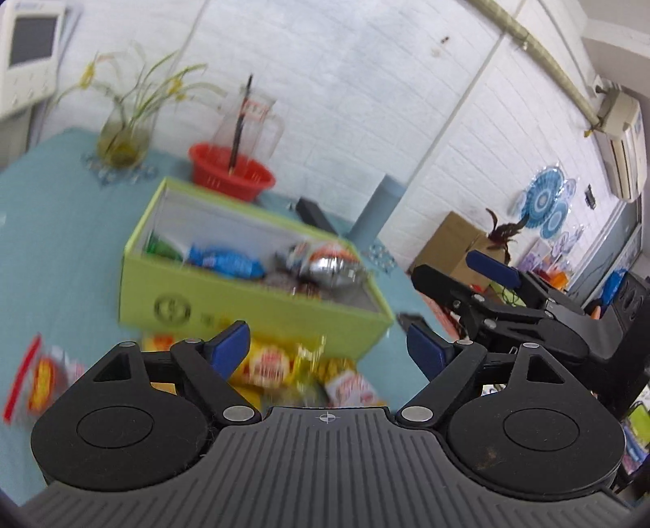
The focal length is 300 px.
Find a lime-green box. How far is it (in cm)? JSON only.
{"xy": [163, 295], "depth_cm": 23.1}
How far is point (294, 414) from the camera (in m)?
0.060
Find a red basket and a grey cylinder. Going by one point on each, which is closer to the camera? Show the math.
Red basket: pixel (247, 184), depth: about 51.6 cm
Grey cylinder: pixel (389, 193), depth: about 64.8 cm
Comparison: 51.6 < 64.8
Closer to the camera: red basket
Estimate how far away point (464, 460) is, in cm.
4.4
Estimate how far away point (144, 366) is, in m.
0.073
